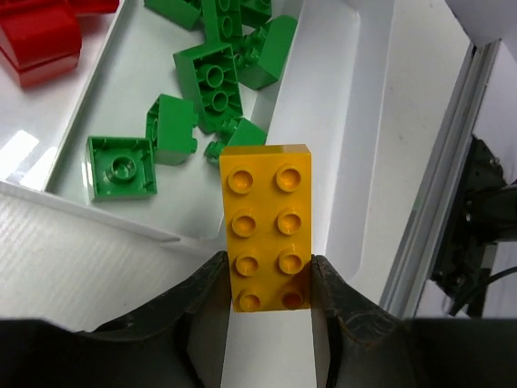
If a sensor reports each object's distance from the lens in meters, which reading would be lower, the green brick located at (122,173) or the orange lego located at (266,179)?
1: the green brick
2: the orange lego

2

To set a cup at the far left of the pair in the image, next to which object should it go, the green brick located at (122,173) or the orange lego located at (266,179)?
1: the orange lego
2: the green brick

2

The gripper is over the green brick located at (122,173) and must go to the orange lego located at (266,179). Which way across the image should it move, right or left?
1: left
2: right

2

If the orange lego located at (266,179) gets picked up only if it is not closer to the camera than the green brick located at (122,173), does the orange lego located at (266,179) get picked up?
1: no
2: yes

1

